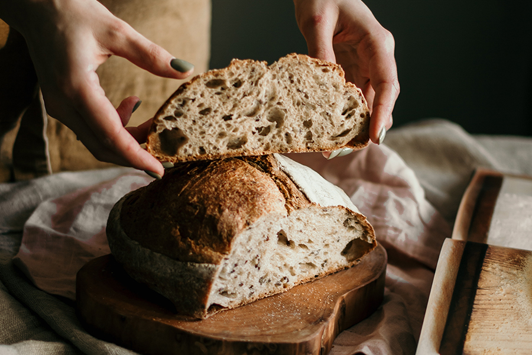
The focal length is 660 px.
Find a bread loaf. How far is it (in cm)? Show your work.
Location: (234, 232)
Endpoints: (109, 241), (367, 222)
Size in pixels = √((367 − 109)² + (241 − 222)²) = 259 px
Real size ≈ 19.0 cm
Distance from the camera = focal length × real size / size in pixels = 660 × 19.0 / 259 = 48.4 cm
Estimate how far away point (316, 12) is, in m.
0.571
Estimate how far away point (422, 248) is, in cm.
63.4
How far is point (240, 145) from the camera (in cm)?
48.9
